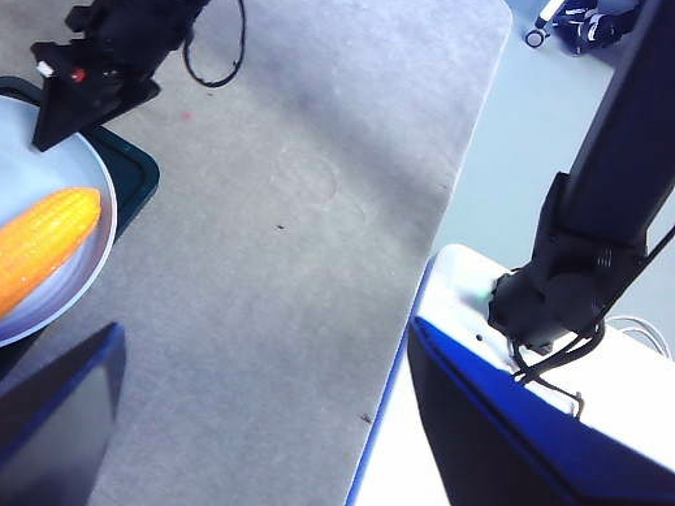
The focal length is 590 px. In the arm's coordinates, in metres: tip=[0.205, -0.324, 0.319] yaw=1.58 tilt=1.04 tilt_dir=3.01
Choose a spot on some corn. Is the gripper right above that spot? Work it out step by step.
Corn: at (9, 262)
Spot straight below the gripper: below the picture
Offset right in the picture ≈ -0.114 m
Offset up in the picture ≈ 0.147 m
Picture right, in the arm's axes = (cos(yaw), sin(yaw)) = (cos(1.58), sin(1.58)) = (-0.009, 1.000)
Picture up, in the arm's axes = (-sin(yaw), cos(yaw)) = (-1.000, -0.009)
Move = offset right × picture right + offset up × picture up = -0.114 × (-0.009, 1.000) + 0.147 × (-1.000, -0.009) = (-0.146, -0.115) m
Goal = tip + move = (0.205, -0.324) + (-0.146, -0.115) = (0.059, -0.439) m
Distance to move = √((-0.146)² + (-0.115)²) = 0.186 m
Lined up (within 0.02 m)? 0.186 ≥ 0.02, so no
